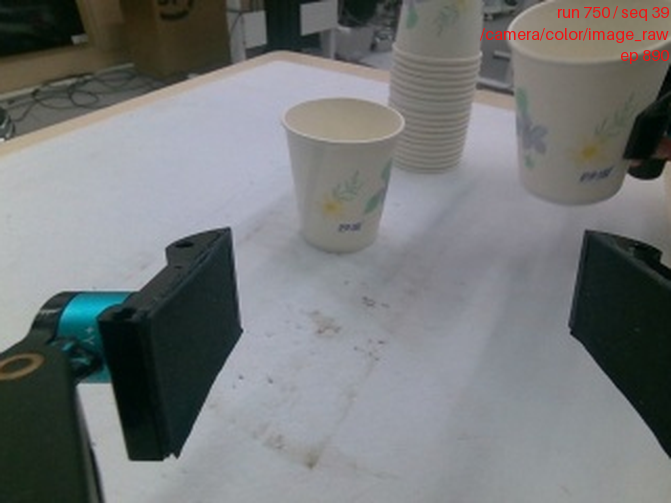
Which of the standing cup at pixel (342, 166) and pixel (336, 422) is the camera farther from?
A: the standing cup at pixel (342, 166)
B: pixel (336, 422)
A

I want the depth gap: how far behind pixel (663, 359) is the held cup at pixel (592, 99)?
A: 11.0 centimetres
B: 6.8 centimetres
A

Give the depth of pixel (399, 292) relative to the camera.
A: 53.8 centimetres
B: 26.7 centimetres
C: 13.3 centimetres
B

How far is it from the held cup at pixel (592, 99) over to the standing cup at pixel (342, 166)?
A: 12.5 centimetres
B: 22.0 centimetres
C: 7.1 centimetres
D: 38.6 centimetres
A

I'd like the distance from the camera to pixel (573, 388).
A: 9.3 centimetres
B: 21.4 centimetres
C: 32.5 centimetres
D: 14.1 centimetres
B

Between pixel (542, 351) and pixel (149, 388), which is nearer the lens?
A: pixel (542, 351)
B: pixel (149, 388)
B

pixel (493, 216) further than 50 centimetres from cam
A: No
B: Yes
A

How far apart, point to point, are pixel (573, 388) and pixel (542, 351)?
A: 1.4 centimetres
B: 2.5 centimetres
B

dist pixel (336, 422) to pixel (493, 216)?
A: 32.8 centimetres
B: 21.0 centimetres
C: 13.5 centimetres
B

